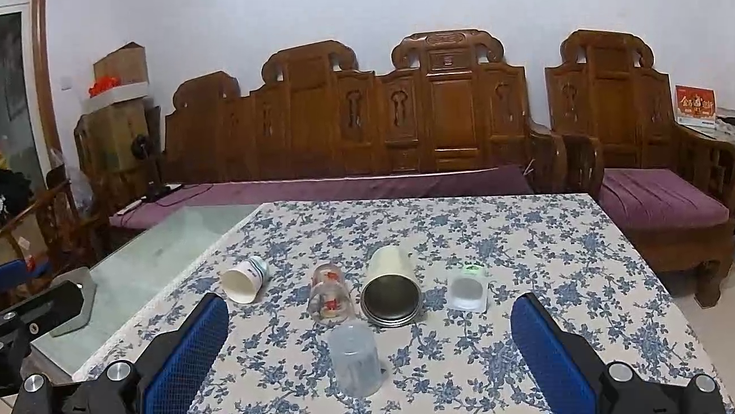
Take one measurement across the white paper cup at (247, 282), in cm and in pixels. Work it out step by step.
Real size ≈ 6.9 cm
Opposite edges: (237, 263), (256, 297)
Size in the image = √((256 − 237)² + (297 − 263)²) = 39 px
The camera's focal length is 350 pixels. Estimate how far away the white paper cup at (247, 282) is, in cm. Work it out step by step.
Depth = focal length × real size ÷ size in the image = 350 × 6.9 ÷ 39 = 61.9 cm
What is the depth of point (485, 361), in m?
0.408
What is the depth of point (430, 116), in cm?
156.3
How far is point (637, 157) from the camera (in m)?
1.289
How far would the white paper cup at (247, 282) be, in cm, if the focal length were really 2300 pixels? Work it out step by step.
Depth = focal length × real size ÷ size in the image = 2300 × 6.9 ÷ 39 = 406.9 cm
